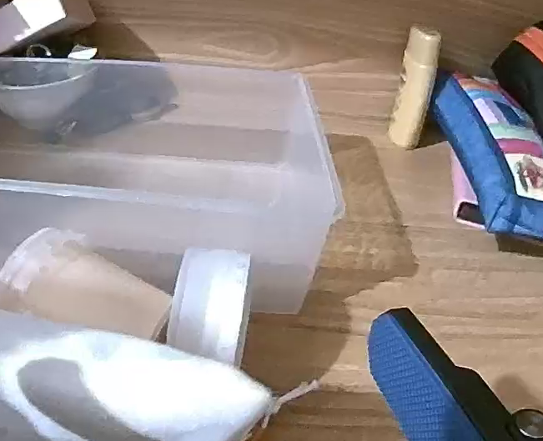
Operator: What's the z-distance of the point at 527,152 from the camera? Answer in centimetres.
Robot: Approximately 32.4 centimetres.
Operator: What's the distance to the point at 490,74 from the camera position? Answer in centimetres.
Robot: Around 44.4 centimetres.
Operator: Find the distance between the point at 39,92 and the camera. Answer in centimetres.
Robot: 34.4 centimetres, roughly.
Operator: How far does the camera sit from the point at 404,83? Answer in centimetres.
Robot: Around 40.9 centimetres.
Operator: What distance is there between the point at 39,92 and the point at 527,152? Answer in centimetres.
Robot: It comes to 35.4 centimetres.
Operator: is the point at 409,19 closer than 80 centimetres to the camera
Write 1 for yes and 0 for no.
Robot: 1
